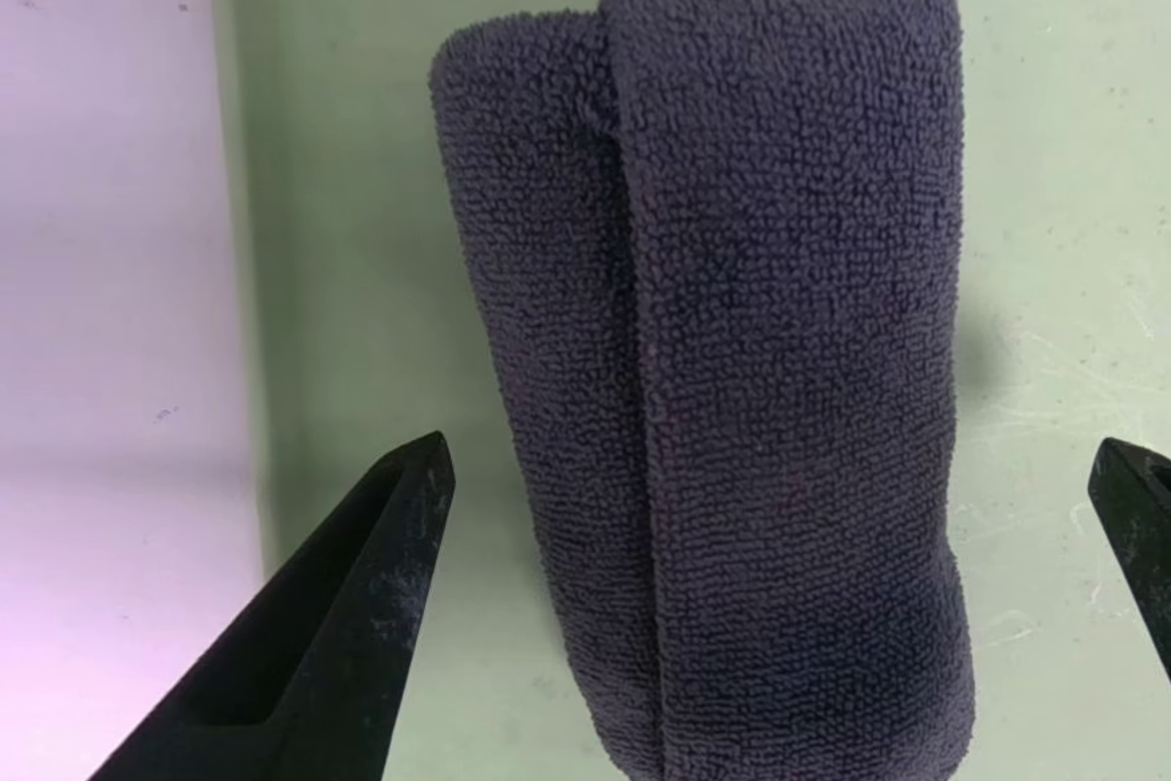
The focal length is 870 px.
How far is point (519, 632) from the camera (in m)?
0.157
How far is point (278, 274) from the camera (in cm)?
13.6
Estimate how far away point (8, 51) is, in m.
0.125
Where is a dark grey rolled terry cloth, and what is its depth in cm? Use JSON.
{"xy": [742, 401], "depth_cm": 10.2}
